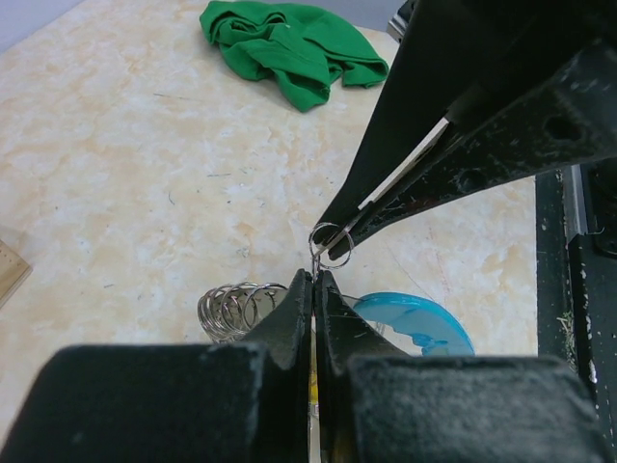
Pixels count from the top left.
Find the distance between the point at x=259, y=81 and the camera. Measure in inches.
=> roughly 19.6 in
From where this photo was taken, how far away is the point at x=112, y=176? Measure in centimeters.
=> roughly 39.1 cm
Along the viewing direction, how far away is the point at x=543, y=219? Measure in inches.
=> roughly 16.2 in
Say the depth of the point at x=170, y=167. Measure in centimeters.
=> roughly 40.3 cm
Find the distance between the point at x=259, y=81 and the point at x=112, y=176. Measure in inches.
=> roughly 8.9 in
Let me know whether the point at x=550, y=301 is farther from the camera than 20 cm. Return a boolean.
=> true
